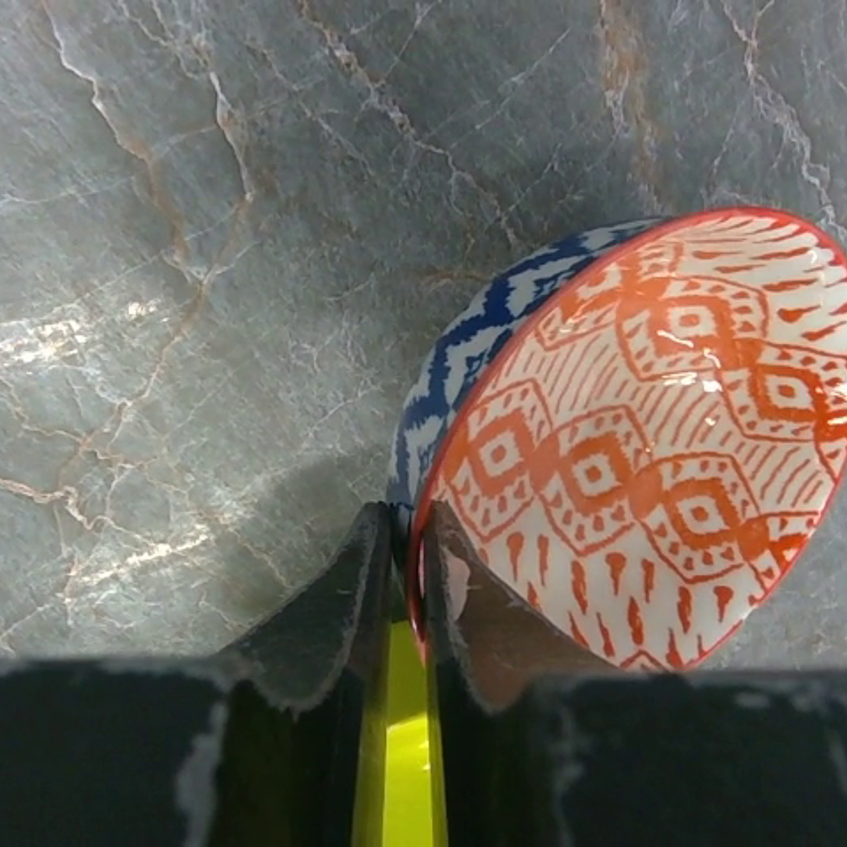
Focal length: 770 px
Relative to the jaws, the side-to-side position of the pink-red patterned bowl at (650, 442) is 6.1 cm right.
Measured from the camera, the pink-red patterned bowl at (650, 442) is 19.3 cm away.
